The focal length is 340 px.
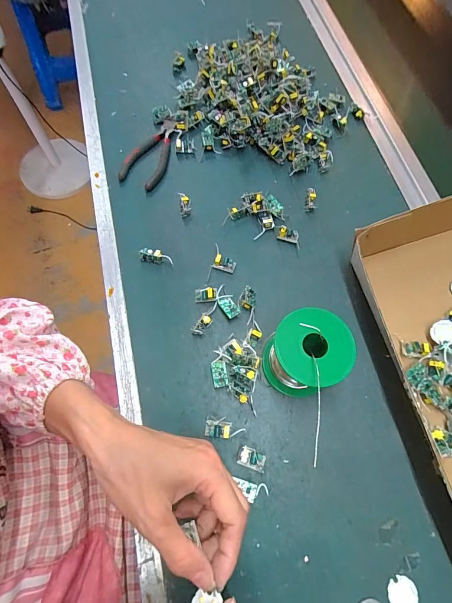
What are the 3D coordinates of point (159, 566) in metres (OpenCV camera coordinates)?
(-0.056, 0.222, 0.282)

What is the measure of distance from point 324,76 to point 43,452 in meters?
0.646

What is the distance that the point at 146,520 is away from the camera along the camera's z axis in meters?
0.213

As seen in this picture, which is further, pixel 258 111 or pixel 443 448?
pixel 258 111

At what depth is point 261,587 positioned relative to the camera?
28.0cm

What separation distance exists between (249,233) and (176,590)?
1.152 feet

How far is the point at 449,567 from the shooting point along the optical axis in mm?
290

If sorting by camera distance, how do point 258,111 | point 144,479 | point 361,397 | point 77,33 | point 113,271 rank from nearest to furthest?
point 144,479 < point 361,397 < point 113,271 < point 258,111 < point 77,33

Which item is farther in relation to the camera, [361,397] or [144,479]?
[361,397]

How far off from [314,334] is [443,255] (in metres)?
0.202

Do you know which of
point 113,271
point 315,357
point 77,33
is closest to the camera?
point 315,357

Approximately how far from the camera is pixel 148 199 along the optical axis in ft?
1.359

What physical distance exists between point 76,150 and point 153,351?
1223 millimetres

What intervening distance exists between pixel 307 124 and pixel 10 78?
1.080 m

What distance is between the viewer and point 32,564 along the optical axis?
0.323 metres

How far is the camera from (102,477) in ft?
0.738

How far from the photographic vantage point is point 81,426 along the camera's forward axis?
244mm

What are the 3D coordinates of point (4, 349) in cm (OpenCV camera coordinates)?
(-18.2, 4.0, 27.6)

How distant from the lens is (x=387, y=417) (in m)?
0.334

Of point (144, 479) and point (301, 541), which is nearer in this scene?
point (144, 479)

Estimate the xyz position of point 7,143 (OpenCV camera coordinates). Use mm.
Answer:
(-875, -632, 1344)

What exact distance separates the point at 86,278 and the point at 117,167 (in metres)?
0.825

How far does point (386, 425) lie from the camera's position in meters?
0.331
